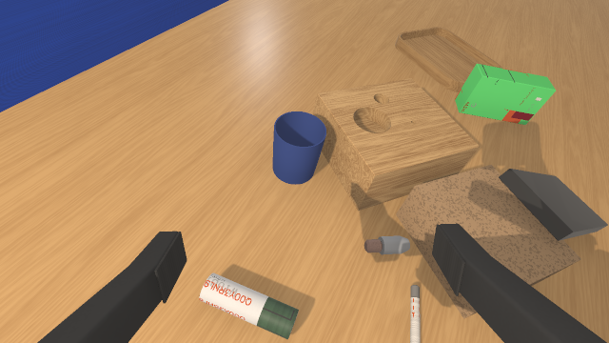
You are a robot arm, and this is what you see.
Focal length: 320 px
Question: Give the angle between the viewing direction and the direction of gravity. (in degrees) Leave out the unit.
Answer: 41

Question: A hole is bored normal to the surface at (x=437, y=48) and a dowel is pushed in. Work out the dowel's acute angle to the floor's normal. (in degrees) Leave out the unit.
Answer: 0

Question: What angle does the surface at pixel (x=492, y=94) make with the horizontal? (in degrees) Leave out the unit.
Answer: 90

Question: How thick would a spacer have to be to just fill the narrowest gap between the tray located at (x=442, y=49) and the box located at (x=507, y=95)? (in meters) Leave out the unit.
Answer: 0.02

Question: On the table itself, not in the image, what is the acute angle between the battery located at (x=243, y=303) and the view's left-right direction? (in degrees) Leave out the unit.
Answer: 20

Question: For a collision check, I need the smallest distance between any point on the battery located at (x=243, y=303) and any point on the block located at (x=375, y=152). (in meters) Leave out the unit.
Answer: 0.12

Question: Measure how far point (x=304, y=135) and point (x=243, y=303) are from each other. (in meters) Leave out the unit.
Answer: 0.17

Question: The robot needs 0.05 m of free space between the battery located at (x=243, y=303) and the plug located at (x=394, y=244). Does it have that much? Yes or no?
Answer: yes

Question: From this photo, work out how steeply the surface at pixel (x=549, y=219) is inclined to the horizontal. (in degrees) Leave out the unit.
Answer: 67

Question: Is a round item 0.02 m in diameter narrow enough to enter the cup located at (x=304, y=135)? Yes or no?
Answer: yes

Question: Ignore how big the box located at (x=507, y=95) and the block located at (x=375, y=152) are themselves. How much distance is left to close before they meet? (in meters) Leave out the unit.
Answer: 0.09

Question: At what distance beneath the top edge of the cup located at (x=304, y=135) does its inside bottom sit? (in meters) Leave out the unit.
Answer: 0.05

